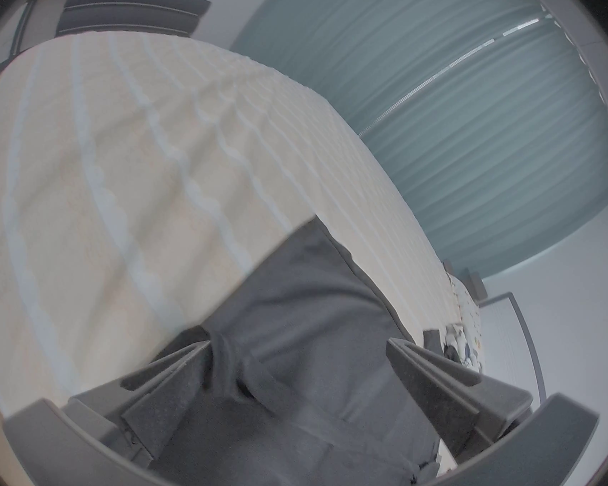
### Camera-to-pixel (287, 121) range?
38.5 cm.

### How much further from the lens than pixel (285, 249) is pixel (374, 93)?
90.1 cm.

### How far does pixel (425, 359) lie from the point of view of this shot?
6.4 cm.

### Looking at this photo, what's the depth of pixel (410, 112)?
106.0 cm.

